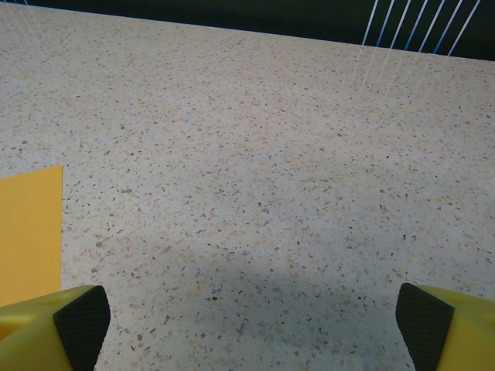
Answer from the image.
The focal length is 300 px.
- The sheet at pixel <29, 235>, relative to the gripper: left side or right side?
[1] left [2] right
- [1]
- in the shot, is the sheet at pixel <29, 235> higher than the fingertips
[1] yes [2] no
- [1]
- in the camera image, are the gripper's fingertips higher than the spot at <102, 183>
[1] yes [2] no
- [2]
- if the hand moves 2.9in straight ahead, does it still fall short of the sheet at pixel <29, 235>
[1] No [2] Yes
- [2]
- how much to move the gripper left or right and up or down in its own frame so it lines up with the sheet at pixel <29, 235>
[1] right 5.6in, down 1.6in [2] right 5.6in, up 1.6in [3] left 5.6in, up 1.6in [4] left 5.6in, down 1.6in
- [4]
